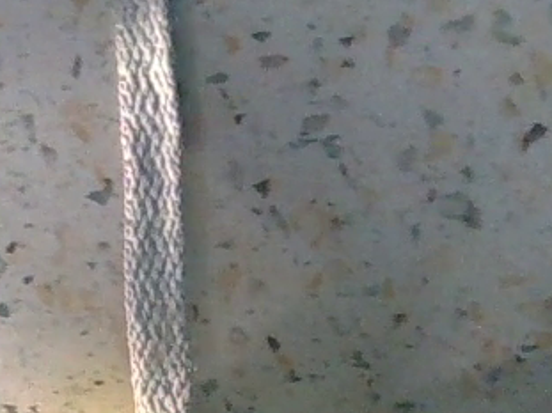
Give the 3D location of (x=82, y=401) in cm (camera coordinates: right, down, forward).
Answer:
(-2.6, 2.7, 9.1)

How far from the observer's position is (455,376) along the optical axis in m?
0.093

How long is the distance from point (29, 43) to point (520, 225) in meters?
0.065

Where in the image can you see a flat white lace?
(149, 171)

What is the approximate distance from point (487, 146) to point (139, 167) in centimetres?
4.3

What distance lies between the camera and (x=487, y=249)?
0.298ft

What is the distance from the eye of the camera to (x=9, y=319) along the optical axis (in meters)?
0.089

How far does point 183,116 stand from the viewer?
86 millimetres

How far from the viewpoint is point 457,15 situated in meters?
0.086

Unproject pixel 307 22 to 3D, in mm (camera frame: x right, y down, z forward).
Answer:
(4, -22, 86)

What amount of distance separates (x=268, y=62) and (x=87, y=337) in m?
0.043

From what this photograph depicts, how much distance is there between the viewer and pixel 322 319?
91 millimetres

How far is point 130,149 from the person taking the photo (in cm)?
8.6

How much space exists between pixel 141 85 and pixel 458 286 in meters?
0.047

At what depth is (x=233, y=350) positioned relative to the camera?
3.59 inches
